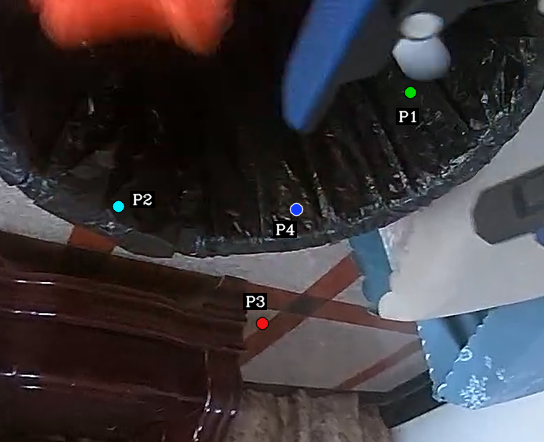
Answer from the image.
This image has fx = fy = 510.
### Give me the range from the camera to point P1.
34.1 centimetres.

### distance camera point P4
35.2 centimetres.

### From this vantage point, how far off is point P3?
165.0 centimetres.

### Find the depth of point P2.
30.0 centimetres.

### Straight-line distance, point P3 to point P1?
138.3 centimetres.

